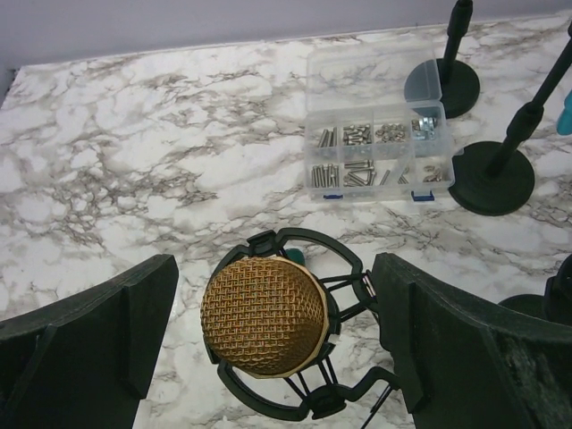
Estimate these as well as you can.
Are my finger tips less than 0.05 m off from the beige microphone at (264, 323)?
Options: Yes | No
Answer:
Yes
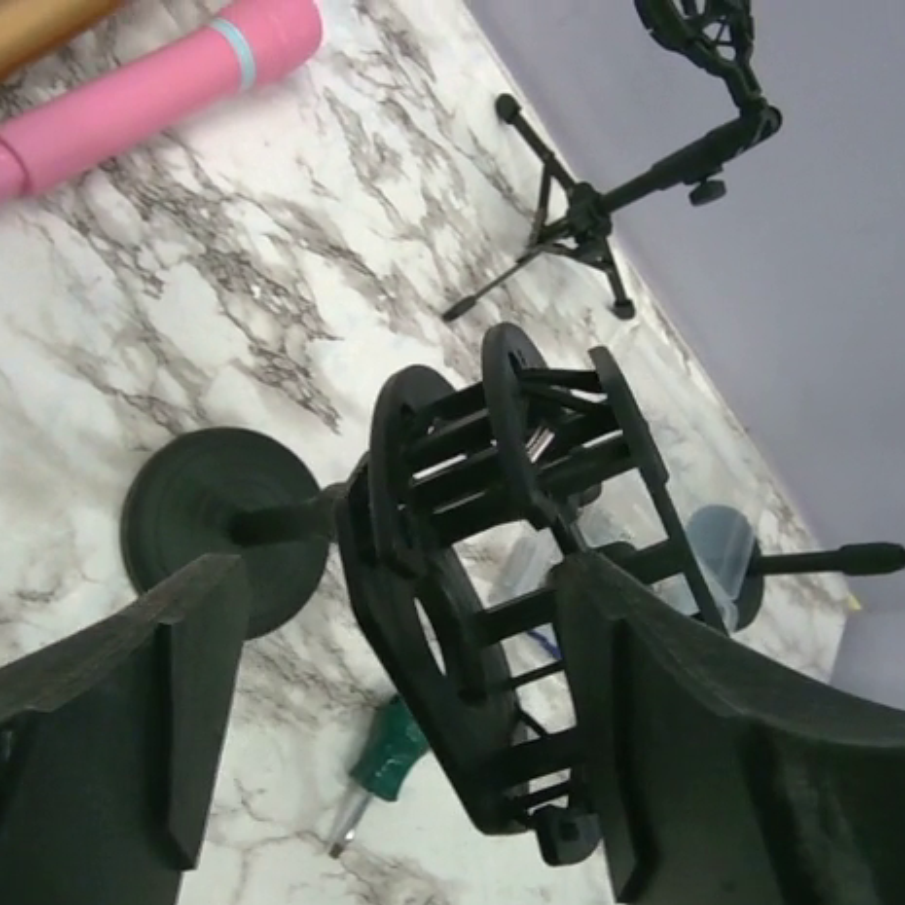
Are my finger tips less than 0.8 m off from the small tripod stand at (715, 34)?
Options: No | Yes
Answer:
Yes
